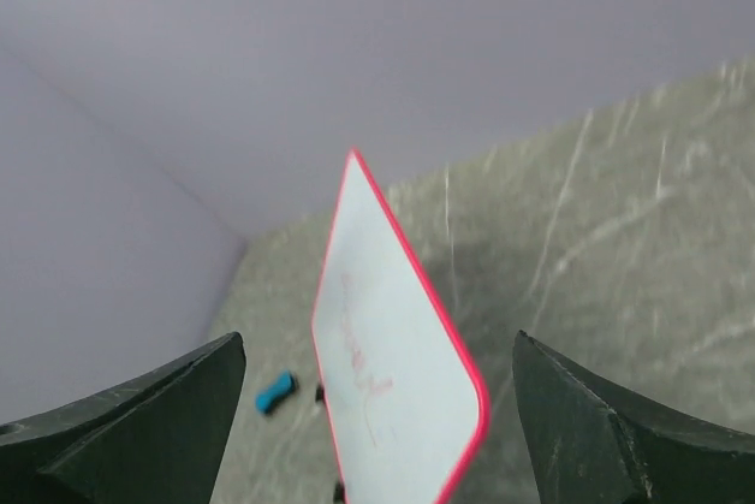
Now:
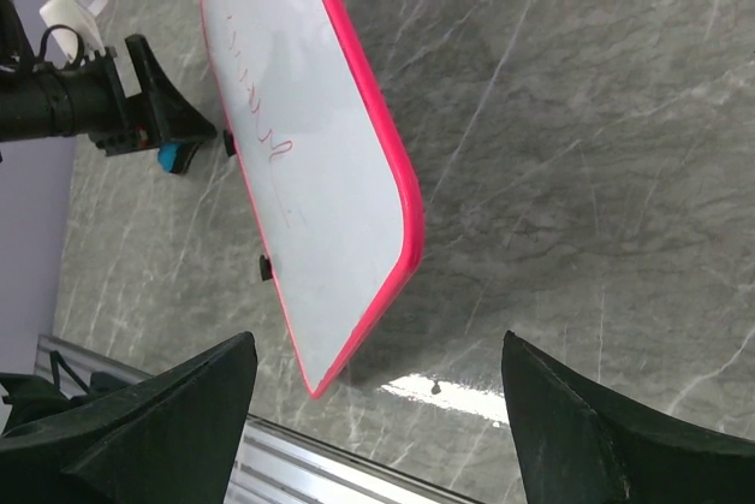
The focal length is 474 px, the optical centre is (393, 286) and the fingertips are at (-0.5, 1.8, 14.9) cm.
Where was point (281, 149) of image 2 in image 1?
[381, 389]
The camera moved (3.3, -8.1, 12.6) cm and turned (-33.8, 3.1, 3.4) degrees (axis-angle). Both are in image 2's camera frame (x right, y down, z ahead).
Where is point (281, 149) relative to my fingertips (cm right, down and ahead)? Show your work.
Same point in image 1: (381, 389)
Lens distortion: small
Corrected for the turn = (381, 389) rotated by (33.8, -3.1, -3.4) degrees = (351, 100)
Shift in x = 351 - 281 = 70 px
Pixels from centre = 351 - 393 = -42 px
Depth = (focal length * move right - pixels from centre * move ahead) / shift = (474 * 3.3 - (-42) * 12.6) / 70 = (1564.2 - (-529.2)) / 70 = 2093.4 / 70 = 29.9 cm
Right of the camera = (x - centre x) * depth / focal length = (281 - 393) * 29.9 / 474 = -7.1 cm
Down from the camera = (y - centre y) * depth / focal length = (149 - 286) * 29.9 / 474 = -8.6 cm
Offset = (right, down, depth) - fingertips = (-7.1, -8.6, 29.9) - (-0.5, 1.8, 14.9) = (-6.6, -10.4, 15.0) cm
Between the fingers? no
